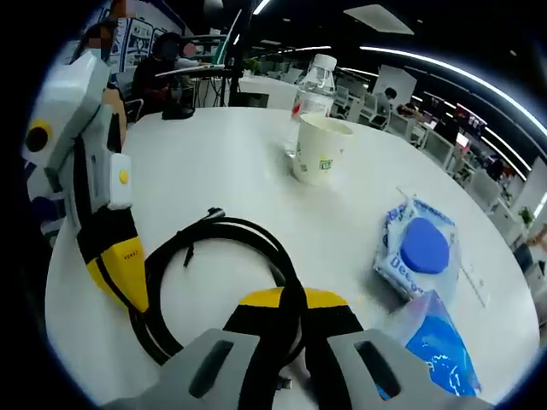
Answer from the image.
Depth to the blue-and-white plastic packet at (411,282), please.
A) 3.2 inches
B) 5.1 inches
B)
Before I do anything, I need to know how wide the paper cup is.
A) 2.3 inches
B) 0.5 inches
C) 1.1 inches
A)
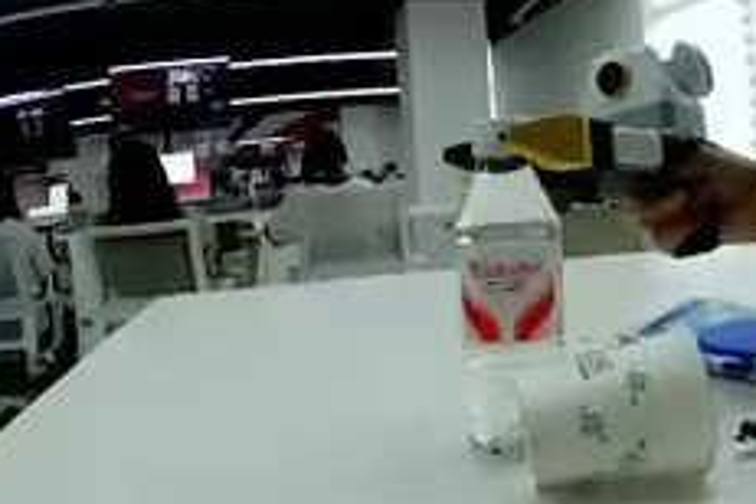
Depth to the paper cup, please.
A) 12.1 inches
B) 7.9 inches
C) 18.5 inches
A)
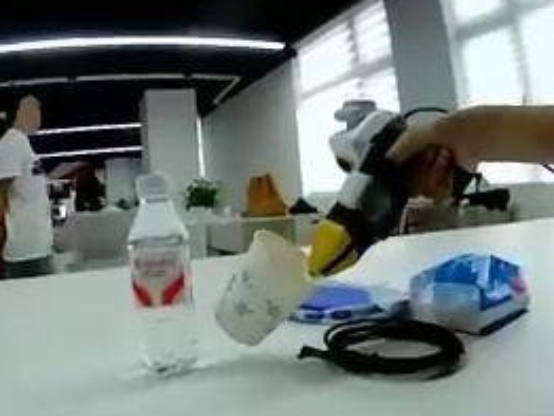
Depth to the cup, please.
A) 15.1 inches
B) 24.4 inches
A)
